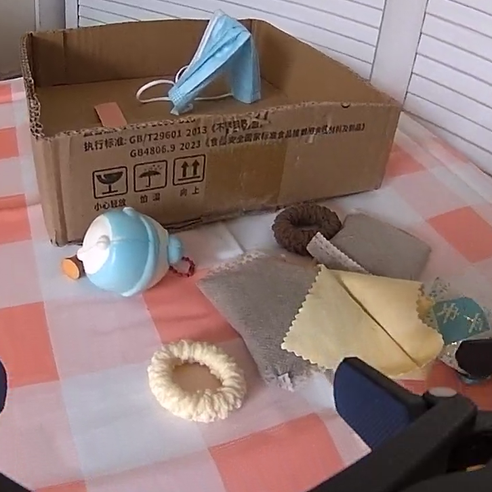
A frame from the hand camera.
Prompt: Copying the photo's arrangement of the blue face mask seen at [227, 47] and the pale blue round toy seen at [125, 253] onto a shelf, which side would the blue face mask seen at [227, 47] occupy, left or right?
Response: right

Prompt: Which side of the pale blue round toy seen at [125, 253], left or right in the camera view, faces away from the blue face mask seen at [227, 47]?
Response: left

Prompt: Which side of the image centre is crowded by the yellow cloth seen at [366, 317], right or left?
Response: right

